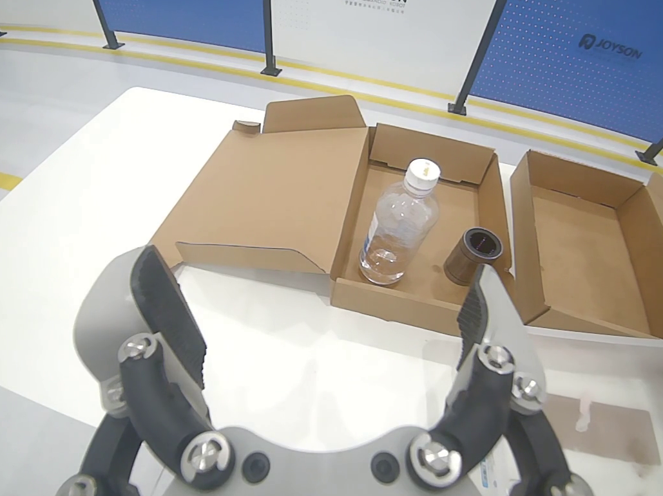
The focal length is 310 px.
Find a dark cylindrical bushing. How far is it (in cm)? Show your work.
Position in the image: (473, 257)
Edges: (448, 278), (493, 233)
Size in the image = √((493 - 448)² + (278 - 233)²) = 64 px
Actual size ≈ 8.2 cm
Distance from the camera = focal length × actual size / size in the image = 310 × 8.2 / 64 = 39.7 cm
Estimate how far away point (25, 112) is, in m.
1.946
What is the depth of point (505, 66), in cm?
196.0
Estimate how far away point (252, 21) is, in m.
2.162
